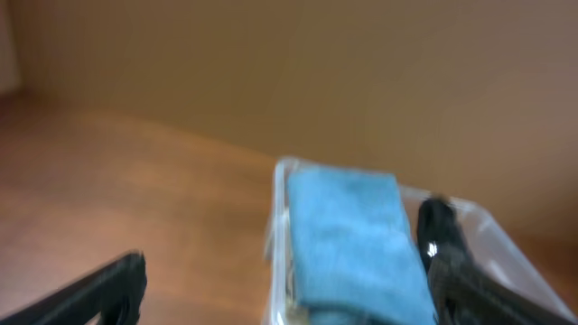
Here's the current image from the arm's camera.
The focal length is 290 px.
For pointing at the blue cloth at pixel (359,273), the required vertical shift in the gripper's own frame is down.
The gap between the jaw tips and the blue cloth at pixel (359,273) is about 24 centimeters.
